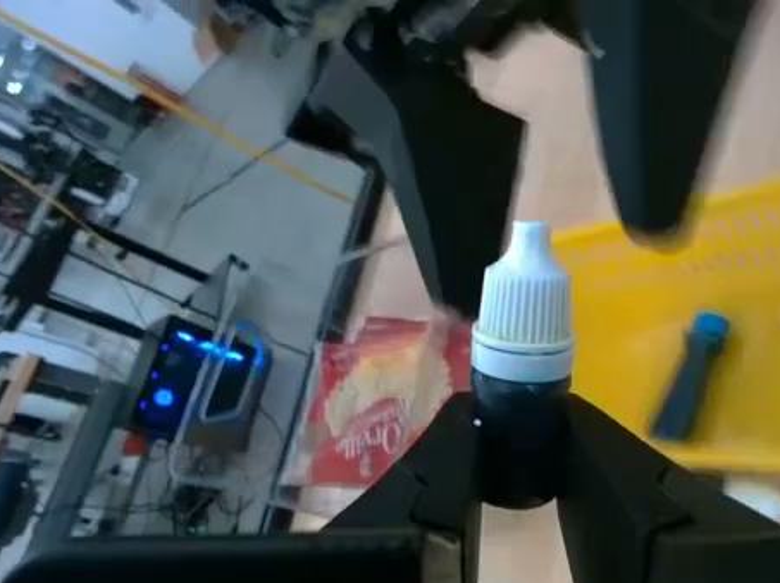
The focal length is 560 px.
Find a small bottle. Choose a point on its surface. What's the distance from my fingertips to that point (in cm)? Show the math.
Where the fingertips would meet: at (512, 412), depth ≈ 11.0 cm
Small bottle: at (522, 341), depth ≈ 8.9 cm
Ahead = object depth - fingertip depth = 8.9 - 11.0 = -2.1 cm
Right of the fingertips ≈ 0.0 cm
Down from the fingertips ≈ -1.5 cm
Straight-line distance = sqrt(ahead^2 + right^2 + down^2) = sqrt((-2.1)^2 + 0.0^2 + (-1.5)^2) = 2.6 cm
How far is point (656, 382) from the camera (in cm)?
27.6
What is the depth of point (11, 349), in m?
2.548
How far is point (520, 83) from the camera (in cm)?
47.3
